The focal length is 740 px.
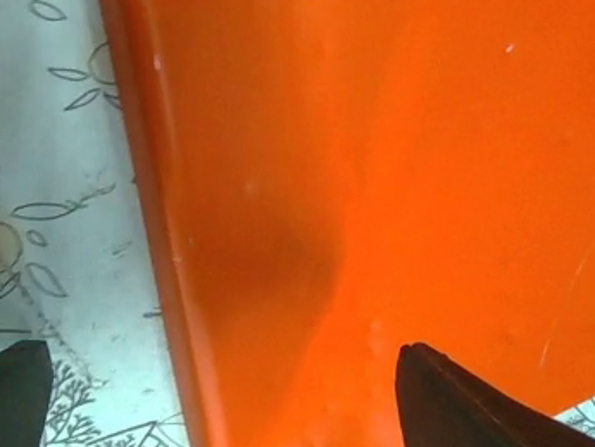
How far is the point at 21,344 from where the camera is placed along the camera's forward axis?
5.27 inches

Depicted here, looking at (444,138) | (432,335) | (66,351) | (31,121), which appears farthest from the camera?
(432,335)

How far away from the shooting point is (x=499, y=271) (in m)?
0.198

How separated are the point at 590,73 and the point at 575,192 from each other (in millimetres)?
31

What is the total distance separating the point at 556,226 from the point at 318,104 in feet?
0.285

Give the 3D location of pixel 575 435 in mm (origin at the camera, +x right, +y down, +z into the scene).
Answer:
(36, 28, 98)

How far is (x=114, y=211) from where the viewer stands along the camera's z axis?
0.472ft

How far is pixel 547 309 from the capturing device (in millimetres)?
213

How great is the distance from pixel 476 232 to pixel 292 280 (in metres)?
0.054

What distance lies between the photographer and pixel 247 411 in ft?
0.563

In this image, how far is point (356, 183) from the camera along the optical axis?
16.2 centimetres

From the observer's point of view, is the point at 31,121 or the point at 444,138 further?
the point at 444,138

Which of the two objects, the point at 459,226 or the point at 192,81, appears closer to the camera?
the point at 192,81

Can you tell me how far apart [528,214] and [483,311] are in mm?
28

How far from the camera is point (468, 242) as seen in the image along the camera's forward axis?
19.0cm

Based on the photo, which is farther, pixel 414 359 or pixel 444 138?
pixel 444 138

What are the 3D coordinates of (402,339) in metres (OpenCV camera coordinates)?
(0.026, 0.029, 0.190)

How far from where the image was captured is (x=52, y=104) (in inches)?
5.12

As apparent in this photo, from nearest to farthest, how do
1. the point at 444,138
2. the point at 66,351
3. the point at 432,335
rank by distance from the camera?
the point at 66,351, the point at 444,138, the point at 432,335

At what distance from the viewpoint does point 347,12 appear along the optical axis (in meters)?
0.144

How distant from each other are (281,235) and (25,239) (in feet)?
0.172

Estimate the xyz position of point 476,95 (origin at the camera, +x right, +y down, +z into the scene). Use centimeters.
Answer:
(4.0, -2.9, 17.3)

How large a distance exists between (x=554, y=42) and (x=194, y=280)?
0.328ft
